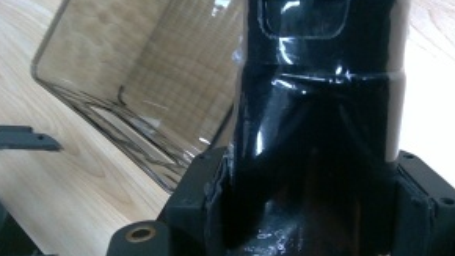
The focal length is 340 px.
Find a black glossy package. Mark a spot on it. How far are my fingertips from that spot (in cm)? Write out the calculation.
Where the fingertips would meet: pixel (301, 173), depth ~ 11.2 cm
Black glossy package: pixel (313, 151), depth ~ 7.4 cm
Ahead = object depth - fingertip depth = 7.4 - 11.2 = -3.8 cm
Right of the fingertips ~ 0.0 cm
Down from the fingertips ~ -0.7 cm
Distance = sqrt(ahead**2 + right**2 + down**2) = sqrt((-3.8)**2 + 0.0**2 + (-0.7)**2) = 3.9 cm
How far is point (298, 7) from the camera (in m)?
0.070
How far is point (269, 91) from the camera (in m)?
0.074
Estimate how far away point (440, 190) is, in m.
0.076
